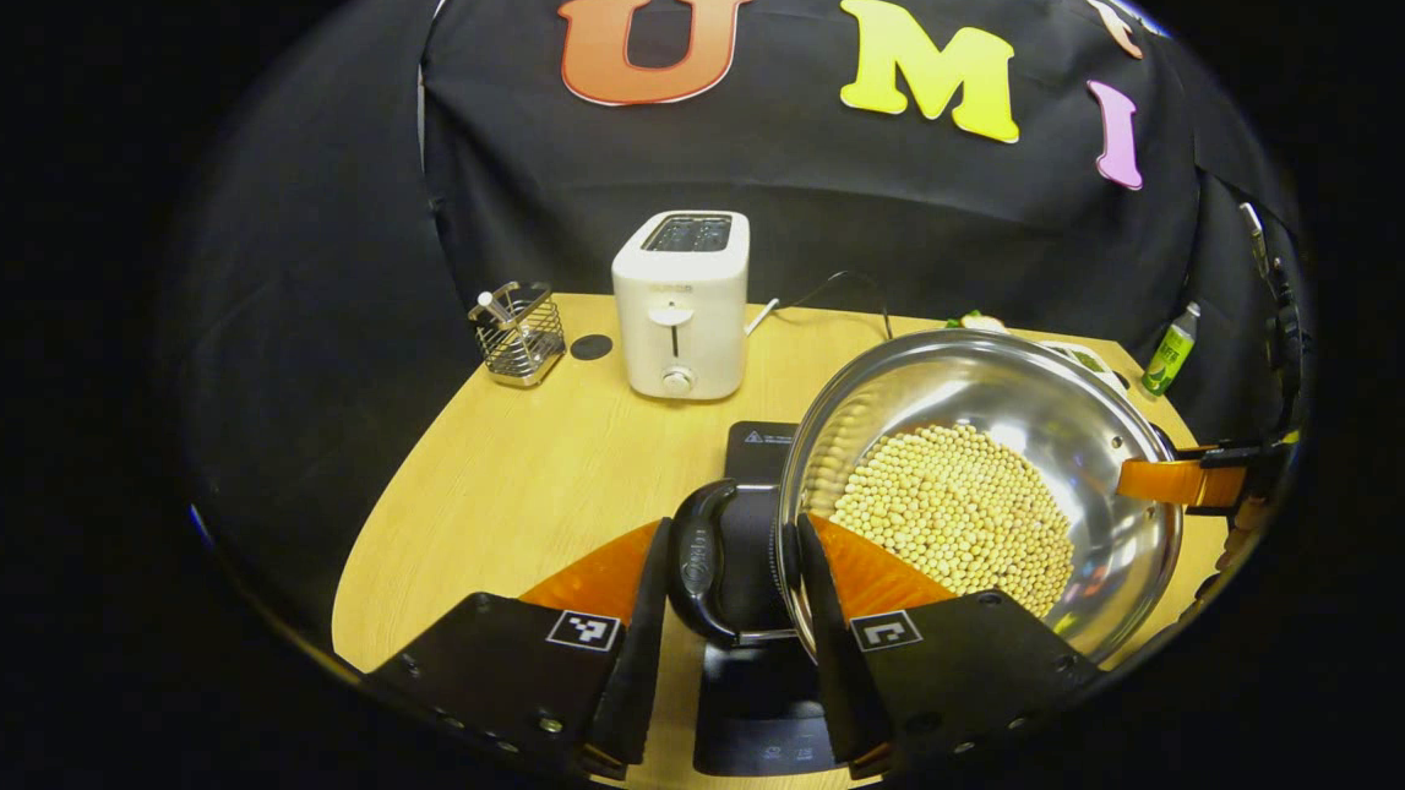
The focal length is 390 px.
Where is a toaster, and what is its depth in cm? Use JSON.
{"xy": [681, 265], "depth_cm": 29.3}
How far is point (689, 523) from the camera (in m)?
0.135
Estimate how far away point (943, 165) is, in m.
0.508
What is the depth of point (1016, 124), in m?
0.428
